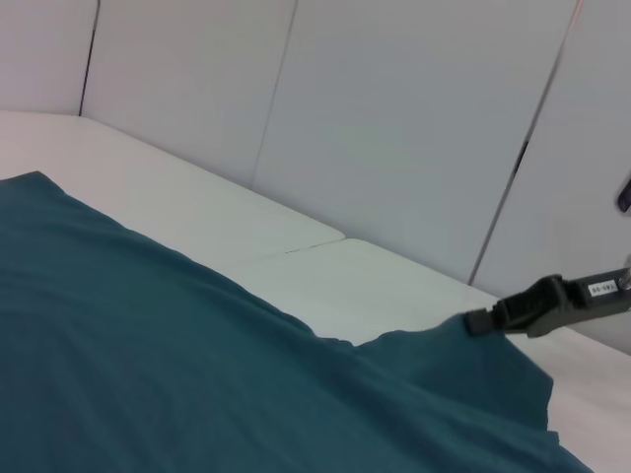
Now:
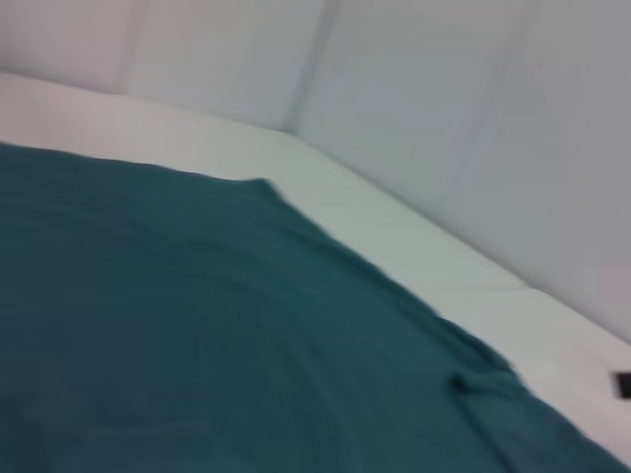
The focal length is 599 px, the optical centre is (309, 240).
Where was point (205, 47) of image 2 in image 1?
out of view
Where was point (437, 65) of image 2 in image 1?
[223, 23]
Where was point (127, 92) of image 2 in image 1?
out of view
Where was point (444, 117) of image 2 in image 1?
[240, 78]
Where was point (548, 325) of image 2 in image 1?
[369, 274]
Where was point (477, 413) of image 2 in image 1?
[289, 391]
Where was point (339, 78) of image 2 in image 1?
[123, 48]
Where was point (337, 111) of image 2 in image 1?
[129, 85]
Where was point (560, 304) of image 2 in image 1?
[381, 250]
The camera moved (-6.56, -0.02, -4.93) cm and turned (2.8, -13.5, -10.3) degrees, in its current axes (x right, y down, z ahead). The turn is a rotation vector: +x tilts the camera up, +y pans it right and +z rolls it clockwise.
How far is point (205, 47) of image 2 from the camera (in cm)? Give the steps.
In image 1: out of view, so can't triangulate
Depth: about 103.6 cm
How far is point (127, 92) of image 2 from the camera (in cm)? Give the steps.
In image 1: out of view, so can't triangulate
Depth: about 98.0 cm
